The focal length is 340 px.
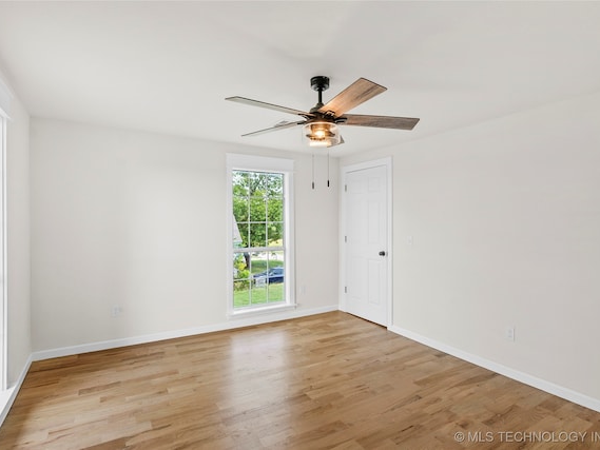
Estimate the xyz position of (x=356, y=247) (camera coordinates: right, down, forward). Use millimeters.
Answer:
(825, 320, 4824)

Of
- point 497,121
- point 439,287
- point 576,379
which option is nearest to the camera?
point 576,379

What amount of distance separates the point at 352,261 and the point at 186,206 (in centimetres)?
242

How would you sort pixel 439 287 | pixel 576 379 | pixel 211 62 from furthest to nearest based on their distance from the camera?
pixel 439 287 > pixel 576 379 > pixel 211 62

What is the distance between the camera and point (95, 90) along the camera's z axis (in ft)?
8.43

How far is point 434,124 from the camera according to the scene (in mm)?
3312

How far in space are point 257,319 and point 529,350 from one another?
9.88 feet

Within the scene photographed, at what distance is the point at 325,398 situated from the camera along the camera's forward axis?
258 centimetres

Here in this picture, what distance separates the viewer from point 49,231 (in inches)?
132

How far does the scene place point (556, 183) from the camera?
2.66 m

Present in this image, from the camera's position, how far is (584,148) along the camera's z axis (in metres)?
2.50

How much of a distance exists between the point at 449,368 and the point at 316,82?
278cm

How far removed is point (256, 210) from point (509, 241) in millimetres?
2946

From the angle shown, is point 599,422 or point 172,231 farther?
point 172,231

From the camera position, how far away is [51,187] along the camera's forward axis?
3.36 metres

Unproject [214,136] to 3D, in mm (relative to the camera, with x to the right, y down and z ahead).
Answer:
(-981, -1022, 3923)

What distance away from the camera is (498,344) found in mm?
3052

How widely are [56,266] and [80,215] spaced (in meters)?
0.54

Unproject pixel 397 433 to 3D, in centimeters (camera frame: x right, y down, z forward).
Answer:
(63, 135, 216)

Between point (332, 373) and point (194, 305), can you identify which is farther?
point (194, 305)

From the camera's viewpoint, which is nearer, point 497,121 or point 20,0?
point 20,0

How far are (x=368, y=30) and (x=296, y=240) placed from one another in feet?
10.8

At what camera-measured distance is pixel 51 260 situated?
3364mm
